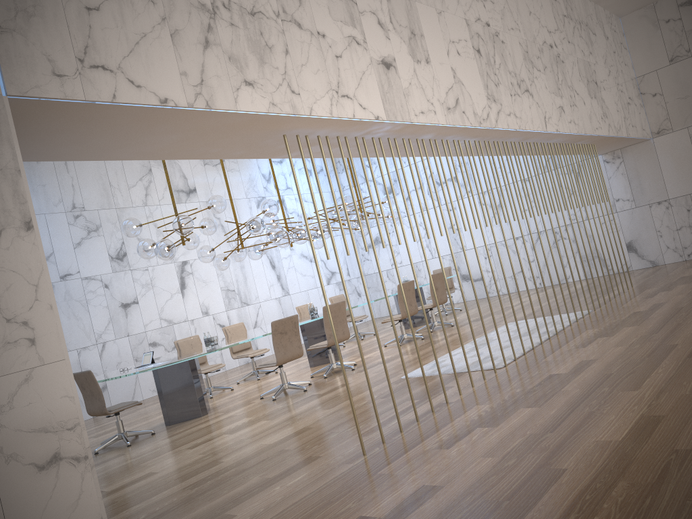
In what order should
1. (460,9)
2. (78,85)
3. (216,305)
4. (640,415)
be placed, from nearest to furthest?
(78,85) → (640,415) → (460,9) → (216,305)

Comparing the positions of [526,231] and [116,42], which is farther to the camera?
[526,231]

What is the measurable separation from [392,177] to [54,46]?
13.3 meters

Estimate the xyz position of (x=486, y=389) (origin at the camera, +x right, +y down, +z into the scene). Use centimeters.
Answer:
(128, 119, 546)

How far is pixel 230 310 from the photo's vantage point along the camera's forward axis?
13331 millimetres

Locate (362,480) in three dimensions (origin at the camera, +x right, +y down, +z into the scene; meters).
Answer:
(0.11, 1.43, 3.89)

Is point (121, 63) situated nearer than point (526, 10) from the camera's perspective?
Yes

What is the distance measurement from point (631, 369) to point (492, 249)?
9638 mm

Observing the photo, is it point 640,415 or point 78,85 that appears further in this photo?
point 640,415

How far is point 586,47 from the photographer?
32.2 feet

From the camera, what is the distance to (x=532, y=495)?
303cm

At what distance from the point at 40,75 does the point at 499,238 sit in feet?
40.9

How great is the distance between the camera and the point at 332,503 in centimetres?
362

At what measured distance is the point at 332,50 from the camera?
4687 mm

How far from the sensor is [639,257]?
40.5 ft

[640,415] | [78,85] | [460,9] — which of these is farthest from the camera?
[460,9]

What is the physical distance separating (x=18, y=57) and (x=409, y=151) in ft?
14.7

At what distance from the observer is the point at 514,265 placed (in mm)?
14100

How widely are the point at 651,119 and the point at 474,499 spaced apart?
11.0 metres

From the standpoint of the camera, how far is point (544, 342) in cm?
700

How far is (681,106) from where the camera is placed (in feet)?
37.7

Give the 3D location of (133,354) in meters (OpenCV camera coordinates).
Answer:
(-4.06, 1.81, 11.45)

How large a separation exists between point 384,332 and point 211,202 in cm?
522
